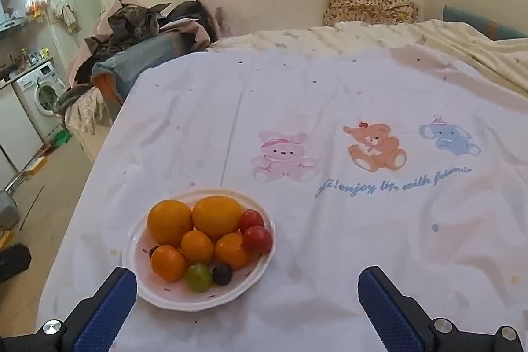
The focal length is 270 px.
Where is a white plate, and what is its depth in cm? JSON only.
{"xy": [166, 295], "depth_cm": 28.7}
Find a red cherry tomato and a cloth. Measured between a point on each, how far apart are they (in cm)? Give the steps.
Red cherry tomato: pixel (256, 238), depth ≈ 29.6 cm
Cloth: pixel (445, 218), depth ≈ 28.3 cm
Gap across the image ≈ 24.6 cm
Depth gap = 29.6 − 28.3 = 1.3 cm
Distance = √(gap across the image² + depth gap²) = √(24.6² + 1.3²) = 24.6 cm
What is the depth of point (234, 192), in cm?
38.8
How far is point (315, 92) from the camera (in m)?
0.60
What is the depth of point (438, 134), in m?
0.41
